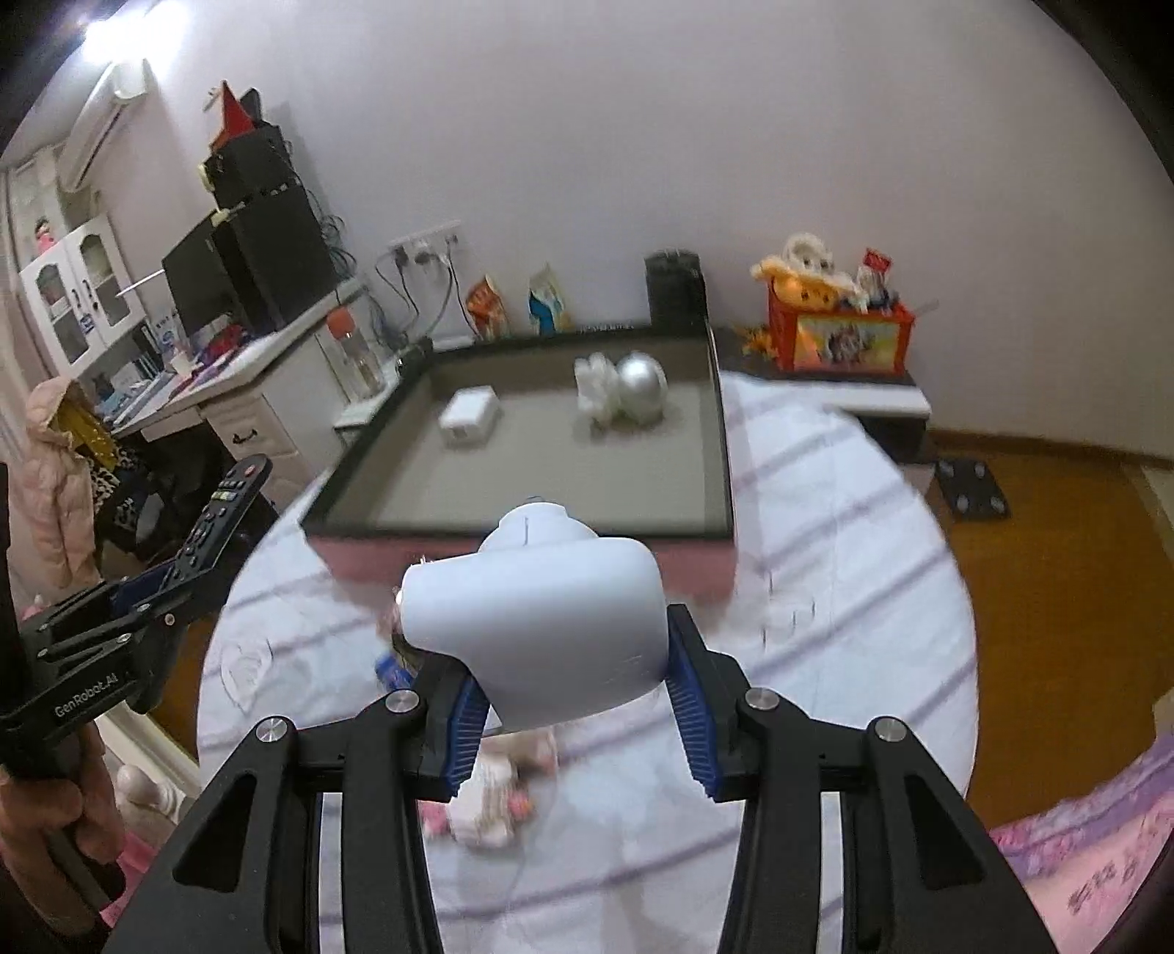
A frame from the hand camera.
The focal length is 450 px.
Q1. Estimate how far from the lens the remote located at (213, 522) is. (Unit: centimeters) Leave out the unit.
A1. 16.7

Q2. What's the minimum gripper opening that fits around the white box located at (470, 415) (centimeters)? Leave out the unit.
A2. 5.2

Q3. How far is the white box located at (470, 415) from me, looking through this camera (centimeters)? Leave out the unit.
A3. 37.3

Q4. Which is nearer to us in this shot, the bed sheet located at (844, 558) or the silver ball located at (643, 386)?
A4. bed sheet

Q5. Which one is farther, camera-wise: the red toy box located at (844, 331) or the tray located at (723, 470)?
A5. red toy box

